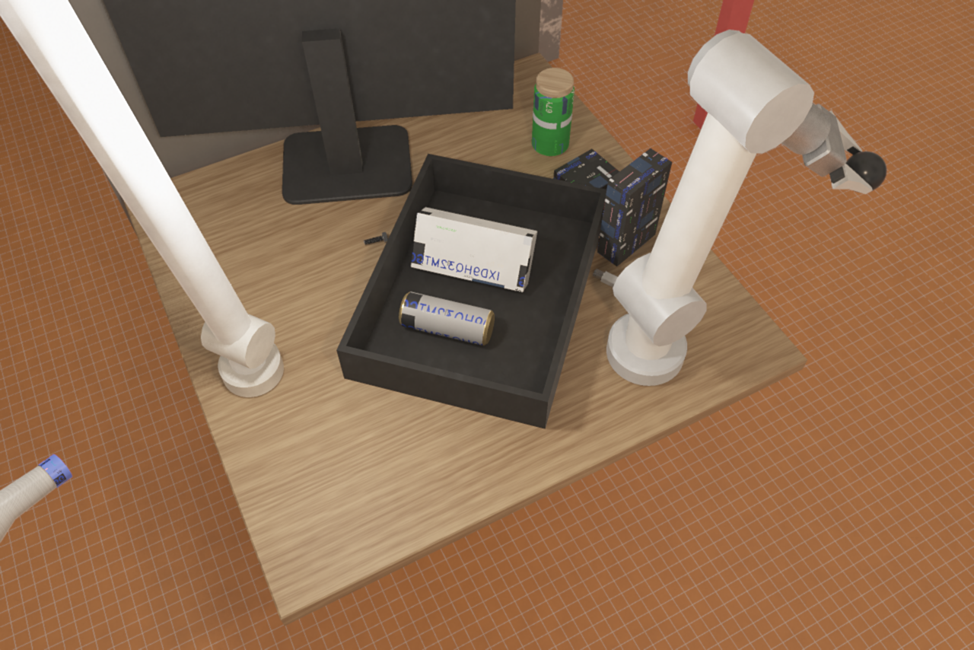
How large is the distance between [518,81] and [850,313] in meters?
1.200

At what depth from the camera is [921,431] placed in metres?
2.079

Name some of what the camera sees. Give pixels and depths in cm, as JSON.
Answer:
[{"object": "can", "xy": [447, 318], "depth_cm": 124.2}, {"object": "monitor", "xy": [319, 77], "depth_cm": 130.0}]

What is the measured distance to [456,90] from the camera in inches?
54.42

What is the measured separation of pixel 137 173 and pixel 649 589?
142.8 centimetres

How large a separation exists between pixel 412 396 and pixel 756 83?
62.9 cm

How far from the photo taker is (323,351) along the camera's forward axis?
1.273 m

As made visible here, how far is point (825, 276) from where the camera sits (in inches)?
92.63

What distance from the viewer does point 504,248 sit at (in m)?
1.286

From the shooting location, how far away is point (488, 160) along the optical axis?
4.922 feet

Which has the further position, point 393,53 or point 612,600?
point 612,600

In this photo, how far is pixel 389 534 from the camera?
3.640 feet

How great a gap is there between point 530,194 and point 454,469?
486 mm

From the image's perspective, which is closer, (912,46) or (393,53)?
(393,53)

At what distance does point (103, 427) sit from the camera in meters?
2.097

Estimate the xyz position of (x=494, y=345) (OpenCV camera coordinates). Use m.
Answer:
(0.012, 0.030, 1.274)

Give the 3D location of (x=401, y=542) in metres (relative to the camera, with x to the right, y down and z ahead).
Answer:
(-0.110, 0.279, 1.103)

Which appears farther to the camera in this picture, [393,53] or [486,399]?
[393,53]
